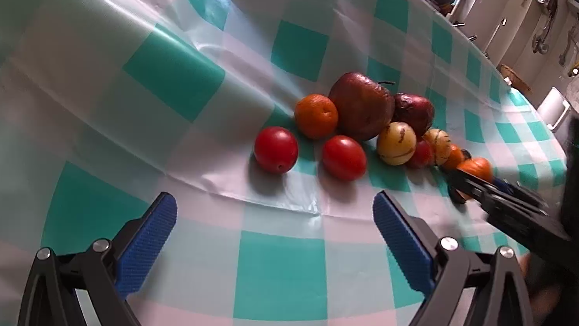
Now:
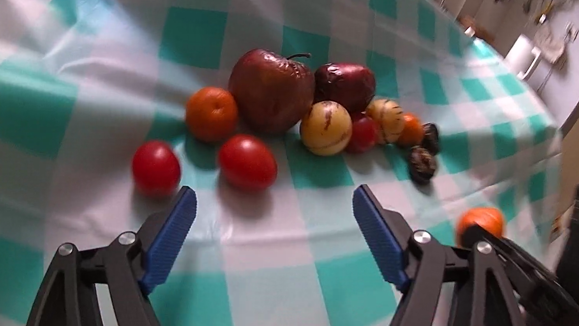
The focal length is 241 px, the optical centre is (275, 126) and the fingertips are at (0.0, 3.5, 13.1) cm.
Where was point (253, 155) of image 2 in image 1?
[353, 152]
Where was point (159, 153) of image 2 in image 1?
[284, 136]
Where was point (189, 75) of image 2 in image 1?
[294, 82]
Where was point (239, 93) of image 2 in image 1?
[339, 104]
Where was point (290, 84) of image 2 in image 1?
[381, 103]
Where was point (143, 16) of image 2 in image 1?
[258, 23]
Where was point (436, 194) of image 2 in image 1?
[468, 213]
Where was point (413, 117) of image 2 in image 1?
[457, 147]
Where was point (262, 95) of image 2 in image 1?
[360, 108]
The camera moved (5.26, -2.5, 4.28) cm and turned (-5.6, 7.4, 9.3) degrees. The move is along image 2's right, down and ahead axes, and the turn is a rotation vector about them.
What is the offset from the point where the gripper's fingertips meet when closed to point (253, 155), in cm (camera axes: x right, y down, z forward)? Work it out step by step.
In image 1: (353, 152)
Lens distortion: small
Without the rotation = (353, 152) rotated by (5.6, -7.4, -9.3) degrees = (321, 118)
Parallax in x = 321 - 253 = 68 px
Pixels from centre = 321 - 275 = 46 px
Depth = (focal length * move right - pixels from centre * move ahead) / parallax = (241 * 5.26 - 46 * 4.28) / 68 = (1267.66 - 196.88) / 68 = 1070.78 / 68 = 15.7 cm
Right of the camera = (x - centre x) * depth / focal length = (253 - 275) * 15.7 / 241 = -1.4 cm
Down from the camera = (y - centre y) * depth / focal length = (155 - 126) * 15.7 / 241 = 1.9 cm
From the fingertips = (right, down, depth) - fingertips = (-1.4, 1.9, 15.7) - (0.0, 3.5, 13.1) = (-1.4, -1.6, 2.6) cm
Between the fingers? no
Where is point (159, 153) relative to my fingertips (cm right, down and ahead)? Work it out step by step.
In image 1: (284, 136)
Lens distortion: too large to triangulate
Depth by eye: about 12.8 cm
Right of the camera: about -6.7 cm
Down from the camera: about 1.6 cm
From the fingertips = (right, down, depth) - fingertips = (-6.7, 1.6, 12.8) - (0.0, 3.5, 13.1) = (-6.7, -1.9, -0.3) cm
Between the fingers? no
